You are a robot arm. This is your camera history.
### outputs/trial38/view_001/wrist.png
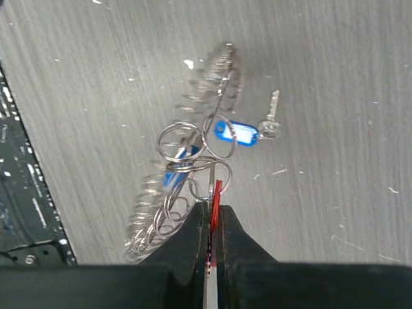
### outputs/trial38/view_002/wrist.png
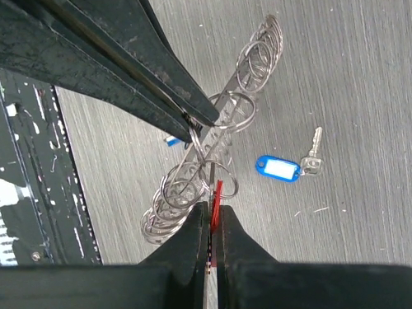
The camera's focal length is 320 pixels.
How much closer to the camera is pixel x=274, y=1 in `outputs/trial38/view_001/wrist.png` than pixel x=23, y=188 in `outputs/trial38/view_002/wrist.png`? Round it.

7 cm

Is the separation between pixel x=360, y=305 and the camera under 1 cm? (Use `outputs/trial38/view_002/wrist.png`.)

no

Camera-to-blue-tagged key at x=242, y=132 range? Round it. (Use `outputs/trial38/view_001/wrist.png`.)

roughly 35 cm

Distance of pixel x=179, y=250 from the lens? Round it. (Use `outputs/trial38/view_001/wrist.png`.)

roughly 9 cm

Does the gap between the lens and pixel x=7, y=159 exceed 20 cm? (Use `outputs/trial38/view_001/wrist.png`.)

yes

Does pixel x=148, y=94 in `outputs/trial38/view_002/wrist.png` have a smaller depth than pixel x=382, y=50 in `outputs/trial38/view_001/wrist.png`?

yes

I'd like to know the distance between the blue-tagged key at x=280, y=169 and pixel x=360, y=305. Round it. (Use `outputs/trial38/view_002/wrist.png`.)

roughly 32 cm

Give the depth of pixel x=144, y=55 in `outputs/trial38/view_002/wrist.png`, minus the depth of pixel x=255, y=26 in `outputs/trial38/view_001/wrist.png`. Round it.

-24 cm

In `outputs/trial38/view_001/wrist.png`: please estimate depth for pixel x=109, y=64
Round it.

roughly 34 cm

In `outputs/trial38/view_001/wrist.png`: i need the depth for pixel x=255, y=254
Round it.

roughly 9 cm

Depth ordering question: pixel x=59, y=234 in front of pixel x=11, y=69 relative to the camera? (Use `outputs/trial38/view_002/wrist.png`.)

no

